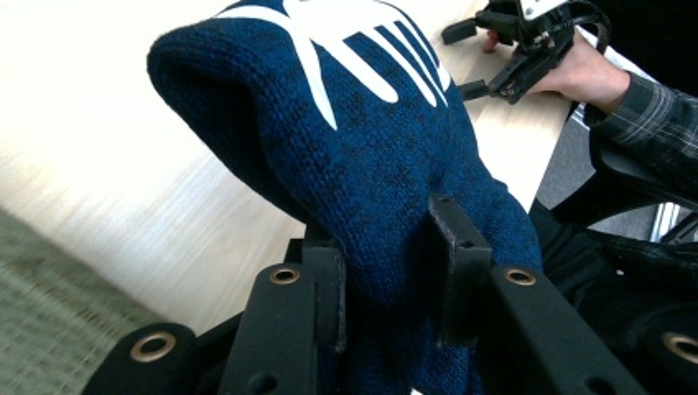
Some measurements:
How do pixel [195, 305] and the blue knit @ [362, 148] compare, which is closer to the camera?

Should be the blue knit @ [362, 148].

How far is pixel [479, 139] from where the picture was taken in cm? Roughly is fine.

Roughly 42 cm from the viewpoint.

closer one? pixel [567, 206] / pixel [525, 18]

Pixel [525, 18], by the look of it.

At what distance from the camera does pixel [353, 254] appear in cm? Roughly is fine.

Somewhere near 8 cm.

What is the distance between the camera and pixel [581, 242] in cm? Roughly is fine.

Its depth is about 50 cm.

Depth estimate for pixel [61, 76], please. Use cm. Roughly is fine.

Somewhere near 33 cm.

